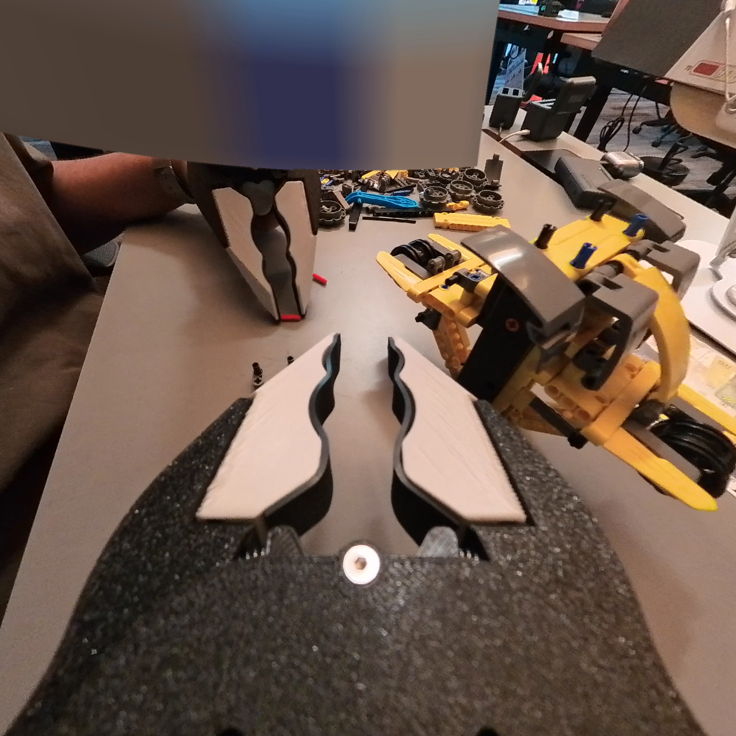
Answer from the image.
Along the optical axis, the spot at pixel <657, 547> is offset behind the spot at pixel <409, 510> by 10 centimeters.
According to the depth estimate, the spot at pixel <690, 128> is 26 centimeters from the camera.
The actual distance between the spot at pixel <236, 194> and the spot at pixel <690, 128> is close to 37 centimeters.
